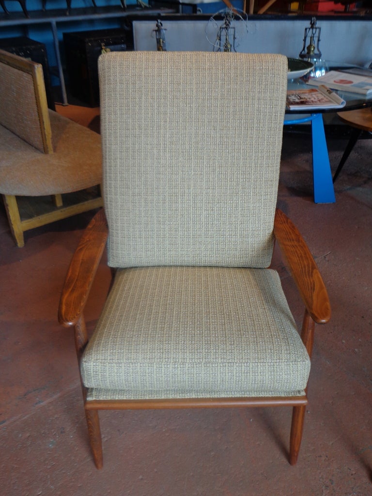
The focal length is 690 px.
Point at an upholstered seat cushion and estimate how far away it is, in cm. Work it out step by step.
Pixel: (195, 335)
Edge pixels: (90, 339), (297, 333)
Span in the image = sqrt((297 - 90)^2 + (339 - 333)^2) = 207 px
True span: about 59.6 cm
Distance from the camera = focal length * true span / span in the image = 690 * 59.6 / 207 = 198.7 cm
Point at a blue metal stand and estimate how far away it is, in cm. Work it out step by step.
Pixel: (318, 160)
Edge pixels: (311, 116), (327, 203)
Span in the image = sqrt((327 - 311)^2 + (203 - 116)^2) = 88 px
True span: about 43.3 cm
Distance from the camera = focal length * true span / span in the image = 690 * 43.3 / 88 = 339.5 cm
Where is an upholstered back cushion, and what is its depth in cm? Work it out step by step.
Pixel: (191, 156)
Edge pixels: (187, 265), (194, 52)
Span in the image = sqrt((194 - 187)^2 + (265 - 52)^2) = 213 px
True span: about 67.8 cm
Distance from the camera = focal length * true span / span in the image = 690 * 67.8 / 213 = 219.6 cm
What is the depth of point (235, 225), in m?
2.251
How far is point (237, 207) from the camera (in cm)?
223.6
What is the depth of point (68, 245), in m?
3.103
